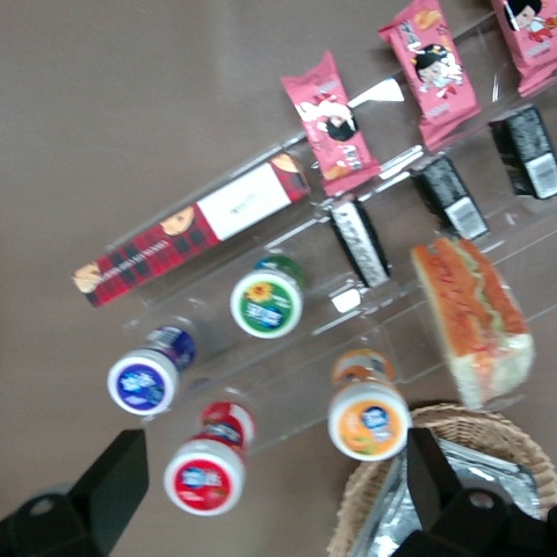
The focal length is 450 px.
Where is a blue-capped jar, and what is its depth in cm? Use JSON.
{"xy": [145, 377], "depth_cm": 37.4}
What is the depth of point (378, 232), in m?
0.50
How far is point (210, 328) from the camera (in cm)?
51.5
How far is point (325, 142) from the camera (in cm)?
42.3
